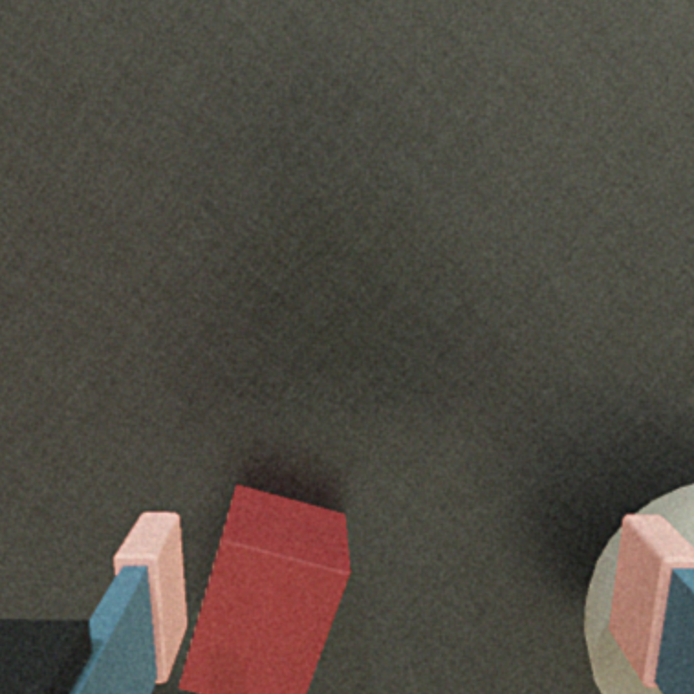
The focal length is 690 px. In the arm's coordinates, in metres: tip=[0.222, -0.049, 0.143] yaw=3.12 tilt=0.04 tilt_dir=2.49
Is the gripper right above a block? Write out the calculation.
Block: pixel (268, 603)
Going straight down, the gripper lands at: (374, 465)
Error right in the image ≈ -0.025 m
Error up in the image ≈ -0.020 m
Image right, in the arm's axes = (cos(yaw), sin(yaw)) = (cos(3.12), sin(3.12)) = (-1.000, 0.022)
Image up, in the arm's axes = (-sin(yaw), cos(yaw)) = (-0.022, -1.000)
Move = error right * image right + error up * image up = -0.025 * (-1.000, 0.022) + (-0.020) * (-0.022, -1.000) = (0.025, 0.019) m
Goal = tip + move = (0.222, -0.049) + (0.025, 0.019) = (0.247, -0.030) m
Length of the move = sqrt(0.025^2 + 0.019^2) = 0.031 m
Lined up (within 0.02 m)? 0.031 >= 0.02, so no
